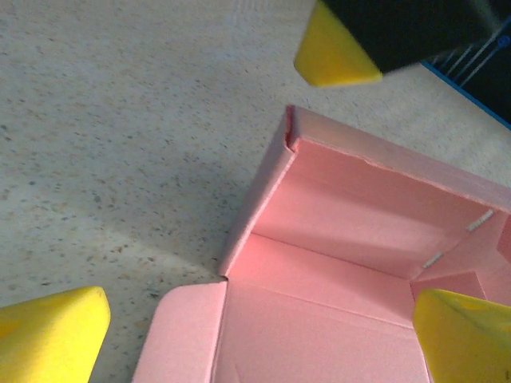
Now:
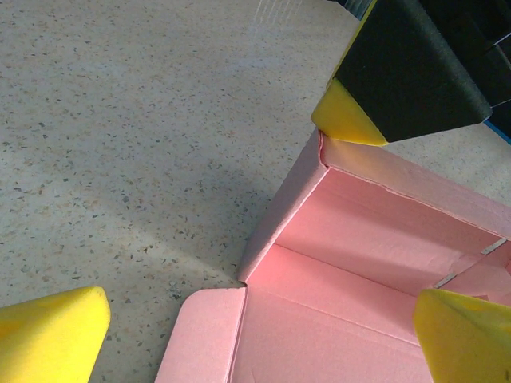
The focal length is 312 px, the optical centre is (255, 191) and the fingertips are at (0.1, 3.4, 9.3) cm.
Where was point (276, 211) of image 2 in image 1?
[251, 197]
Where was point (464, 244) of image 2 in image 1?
[449, 221]
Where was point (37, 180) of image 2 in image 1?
[1, 185]
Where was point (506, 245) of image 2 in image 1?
[493, 218]
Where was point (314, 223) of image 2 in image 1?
[292, 208]
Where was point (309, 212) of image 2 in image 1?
[286, 195]
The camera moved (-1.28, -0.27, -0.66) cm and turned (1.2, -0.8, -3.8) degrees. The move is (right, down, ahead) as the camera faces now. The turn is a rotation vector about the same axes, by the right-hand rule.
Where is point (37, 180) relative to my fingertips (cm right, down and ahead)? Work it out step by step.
Same point in image 1: (1, 185)
Lens distortion: small
Corrected for the turn = (1, 185) rotated by (-1.2, 0.8, 3.8) degrees = (9, 175)
Shift in x = 9 - 37 = -28 px
Pixels from centre = 9 - 255 = -246 px
Depth = (focal length × move right - pixels from centre × move ahead) / shift = (312 × (-1.28) - (-246) × (-0.66)) / (-28) = (-399.36 - 162.36) / (-28) = -561.72 / (-28) = 20.1 cm
Right of the camera = (x - centre x) × depth / focal length = (37 - 255) × 20.1 / 312 = -14.0 cm
Down from the camera = (y - centre y) × depth / focal length = (180 - 191) × 20.1 / 312 = -0.7 cm
Offset = (right, down, depth) - fingertips = (-14.0, -0.7, 20.1) - (0.1, 3.4, 9.3) = (-14.1, -4.1, 10.8) cm
Would the fingertips close on that exact spot? no
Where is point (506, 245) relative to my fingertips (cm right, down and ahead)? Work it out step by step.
Same point in image 1: (493, 218)
Lens distortion: small
Corrected for the turn = (493, 218) rotated by (-1.2, 0.8, 3.8) degrees = (498, 241)
Shift in x = 498 - 506 = -8 px, too small to triangulate
Estimated depth ≈ 19.0 cm
Right of the camera ≈ 15.5 cm
Down from the camera ≈ 3.4 cm
Offset = (right, down, depth) - fingertips = (15.5, 3.4, 19.0) - (0.1, 3.4, 9.3) = (15.4, 0.0, 9.7) cm
Would the fingertips close on that exact spot? no
